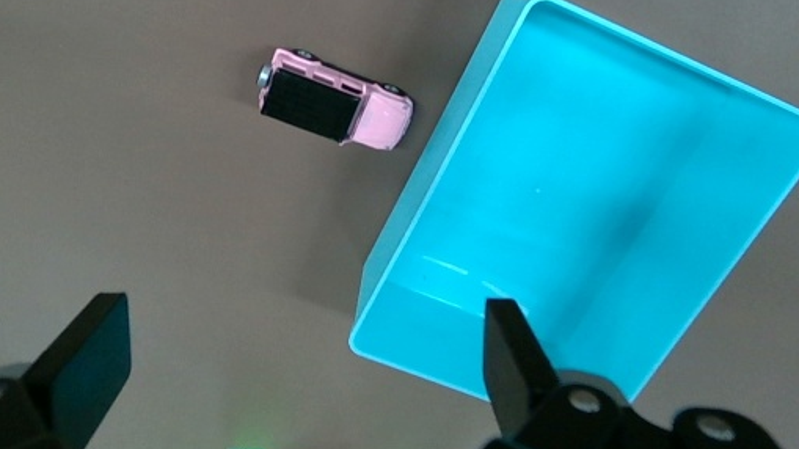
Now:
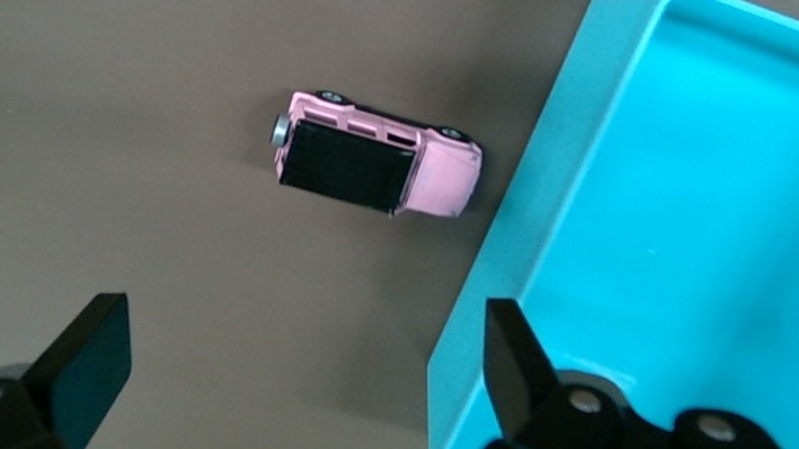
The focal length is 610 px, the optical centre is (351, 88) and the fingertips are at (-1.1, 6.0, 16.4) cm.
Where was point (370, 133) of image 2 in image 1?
[329, 82]
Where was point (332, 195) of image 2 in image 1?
[298, 126]
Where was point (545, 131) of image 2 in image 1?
[459, 91]
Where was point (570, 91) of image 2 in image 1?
[475, 64]
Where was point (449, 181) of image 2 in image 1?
[386, 123]
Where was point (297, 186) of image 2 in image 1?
[273, 117]
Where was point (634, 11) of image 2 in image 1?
[516, 10]
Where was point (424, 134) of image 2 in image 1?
[369, 86]
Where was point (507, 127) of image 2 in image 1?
[434, 87]
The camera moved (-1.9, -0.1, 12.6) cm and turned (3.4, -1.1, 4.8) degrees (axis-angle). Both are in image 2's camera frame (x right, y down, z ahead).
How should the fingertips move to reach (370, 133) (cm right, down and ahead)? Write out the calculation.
In image 1: (329, 82)
Lens distortion: small, but there's too little parallax to triangulate reliably
Depth ≈ 34.7 cm
Right of the camera = (x - centre x) × depth / focal length = (370 - 351) × 34.7 / 610 = 1.1 cm
Down from the camera = (y - centre y) × depth / focal length = (133 - 88) × 34.7 / 610 = 2.6 cm
Offset = (right, down, depth) - fingertips = (1.1, 2.6, 34.7) - (-1.1, 6.0, 16.4) = (2.2, -3.4, 18.3) cm
Would closing now pinch that exact spot? no
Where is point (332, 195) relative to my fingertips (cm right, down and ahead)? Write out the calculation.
In image 1: (298, 126)
Lens distortion: small
Without the rotation = (298, 126) rotated by (-3.4, 1.1, -4.8) degrees = (314, 166)
Parallax in y = 166 - 195 = -29 px
Pixels from centre = 166 - 88 = 78 px
Depth = (focal length × move down - pixels from centre × move ahead) / parallax = (610 × (-0.1) - 78 × 12.6) / (-29) = (-61 - 982.8) / (-29) = -1043.8 / (-29) = 36.0 cm
Right of the camera = (x - centre x) × depth / focal length = (332 - 351) × 36.0 / 610 = -1.1 cm
Down from the camera = (y - centre y) × depth / focal length = (195 - 88) × 36.0 / 610 = 6.3 cm
Offset = (right, down, depth) - fingertips = (-1.1, 6.3, 36.0) - (-1.1, 6.0, 16.4) = (0.0, 0.3, 19.6) cm
Would closing now pinch that exact spot? no
